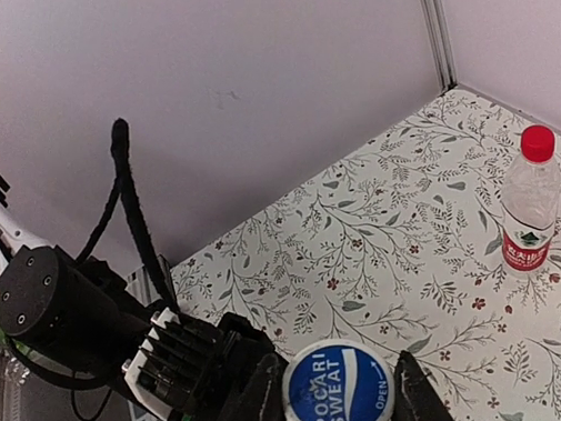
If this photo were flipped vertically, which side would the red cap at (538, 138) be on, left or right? Right.
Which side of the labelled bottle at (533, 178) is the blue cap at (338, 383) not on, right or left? Right.
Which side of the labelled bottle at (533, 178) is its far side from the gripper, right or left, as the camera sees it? Right.
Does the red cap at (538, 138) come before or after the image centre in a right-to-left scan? Before.
